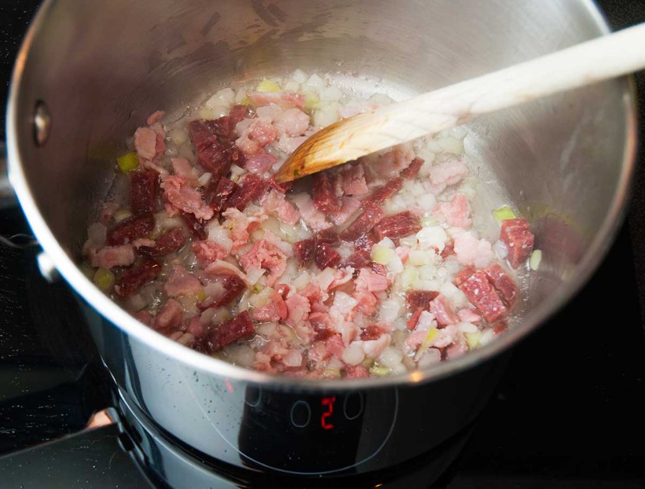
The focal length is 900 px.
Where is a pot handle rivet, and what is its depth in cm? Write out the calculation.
Position in the image: (41, 123)
Edges: (41, 145), (42, 101)
Apparent size = √((42 − 41)² + (145 − 101)²) = 44 px
Physical size ≈ 1.4 cm
Depth = focal length × physical size / apparent size = 900 × 1.4 / 44 = 28.6 cm
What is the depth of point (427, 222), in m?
0.35
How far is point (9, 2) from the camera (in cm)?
34.6
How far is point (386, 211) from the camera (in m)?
0.35
